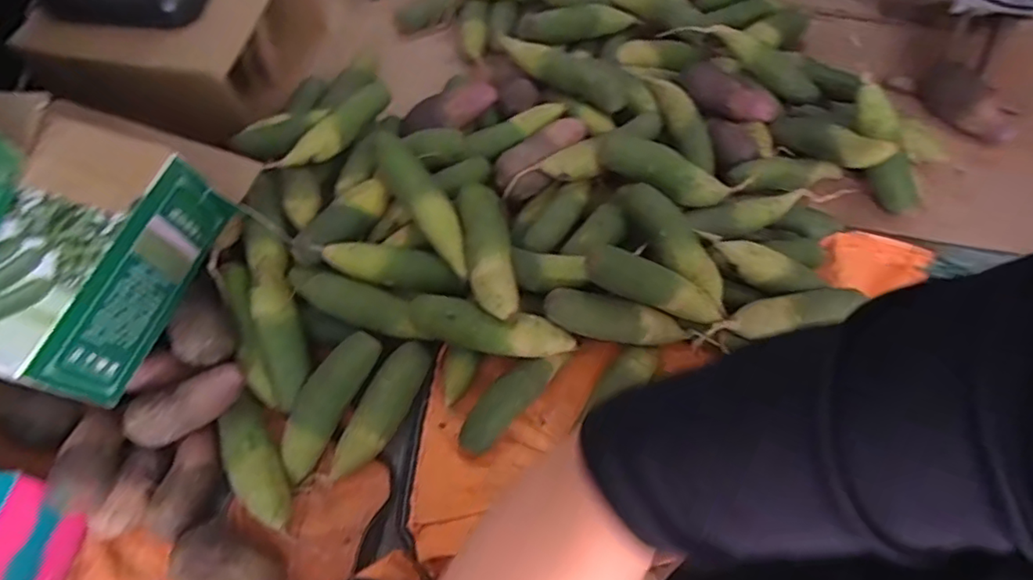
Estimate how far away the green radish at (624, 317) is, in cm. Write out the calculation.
Opposite edges: (543, 302), (688, 336)
Actual span ≈ 19.8 cm
Apparent span = √((688 − 543)² + (336 − 302)²) = 149 px
Focal length ≈ 570 px
Depth = focal length × actual span ÷ apparent span = 570 × 19.8 ÷ 149 = 75.7 cm
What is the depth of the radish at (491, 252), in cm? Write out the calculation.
Opposite edges: (477, 183), (500, 320)
Actual span ≈ 18.5 cm
Apparent span = √((500 − 477)² + (320 − 183)²) = 139 px
Depth = focal length × actual span ÷ apparent span = 570 × 18.5 ÷ 139 = 75.9 cm
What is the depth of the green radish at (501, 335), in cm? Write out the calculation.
Opposite edges: (408, 308), (576, 347)
Actual span ≈ 22.7 cm
Apparent span = √((576 − 408)² + (347 − 308)²) = 172 px
Depth = focal length × actual span ÷ apparent span = 570 × 22.7 ÷ 172 = 75.2 cm
